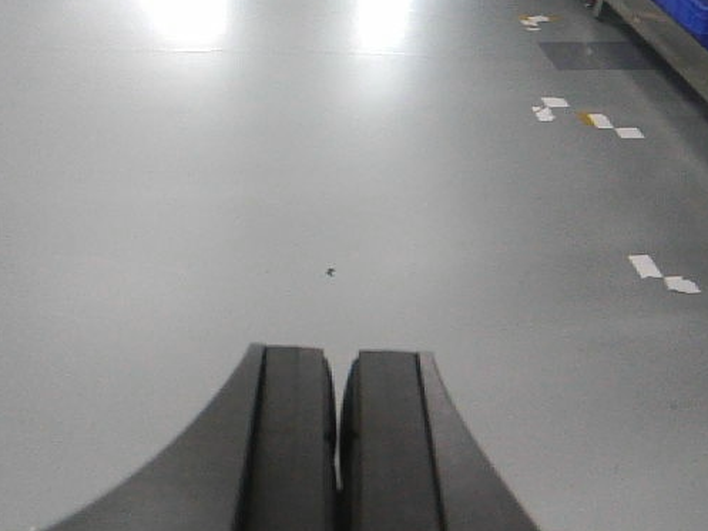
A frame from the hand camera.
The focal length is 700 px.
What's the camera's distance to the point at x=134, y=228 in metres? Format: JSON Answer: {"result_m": 1.49}
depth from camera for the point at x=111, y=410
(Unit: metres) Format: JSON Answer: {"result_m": 1.18}
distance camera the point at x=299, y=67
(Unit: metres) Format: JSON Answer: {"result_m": 2.02}
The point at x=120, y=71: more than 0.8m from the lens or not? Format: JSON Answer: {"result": true}
